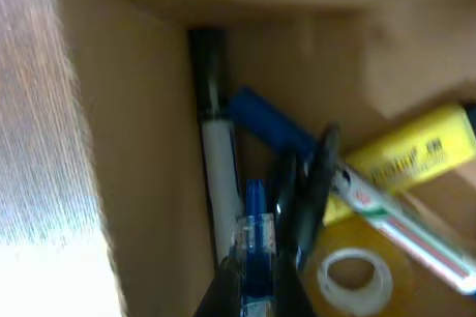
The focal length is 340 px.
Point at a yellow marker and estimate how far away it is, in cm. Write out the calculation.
Pixel: (439, 143)
Edges: (409, 124), (435, 176)
Apparent span = sqrt((435 - 409)^2 + (176 - 124)^2) = 58 px
Real span ≈ 2.5 cm
Depth = focal length * real span / apparent span = 340 * 2.5 / 58 = 14.7 cm
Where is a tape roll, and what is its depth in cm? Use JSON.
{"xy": [358, 311], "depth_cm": 17.9}
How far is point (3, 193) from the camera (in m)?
0.180
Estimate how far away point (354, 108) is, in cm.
15.9
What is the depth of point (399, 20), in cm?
15.0
